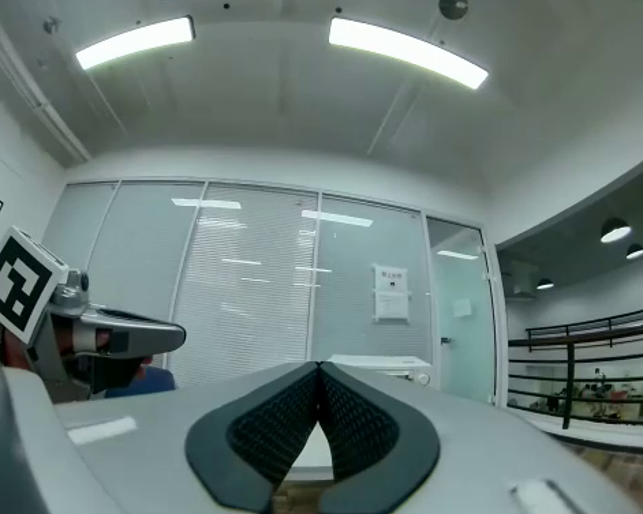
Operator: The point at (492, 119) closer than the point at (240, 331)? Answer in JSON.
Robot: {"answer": false}
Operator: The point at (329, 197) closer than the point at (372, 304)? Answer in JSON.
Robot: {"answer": false}
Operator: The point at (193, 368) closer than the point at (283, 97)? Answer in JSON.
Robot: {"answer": true}
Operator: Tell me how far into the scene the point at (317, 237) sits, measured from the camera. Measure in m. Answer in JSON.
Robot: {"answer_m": 1.74}
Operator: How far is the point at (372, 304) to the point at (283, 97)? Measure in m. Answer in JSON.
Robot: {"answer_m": 2.37}
